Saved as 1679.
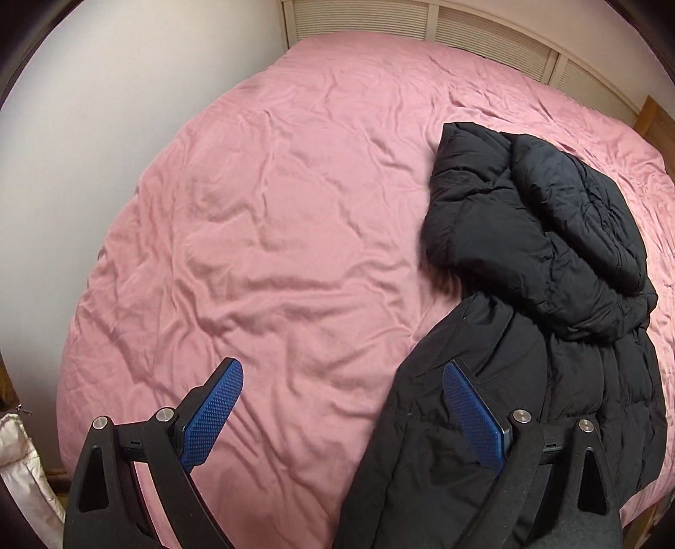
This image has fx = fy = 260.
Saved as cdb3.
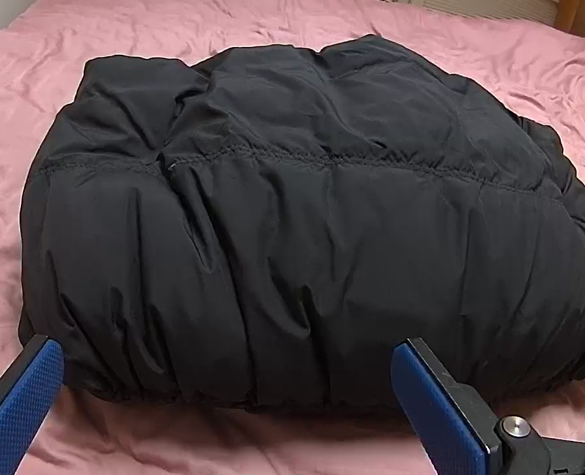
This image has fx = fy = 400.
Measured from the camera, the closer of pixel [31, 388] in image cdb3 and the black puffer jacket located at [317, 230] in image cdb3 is pixel [31, 388] in image cdb3.
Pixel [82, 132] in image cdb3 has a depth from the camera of 0.28 m.
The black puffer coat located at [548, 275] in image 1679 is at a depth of 0.22 m.
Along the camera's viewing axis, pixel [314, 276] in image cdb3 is 0.21 m out.
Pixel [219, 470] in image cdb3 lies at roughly 0.22 m from the camera.
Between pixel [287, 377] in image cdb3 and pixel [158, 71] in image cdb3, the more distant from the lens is pixel [158, 71] in image cdb3.
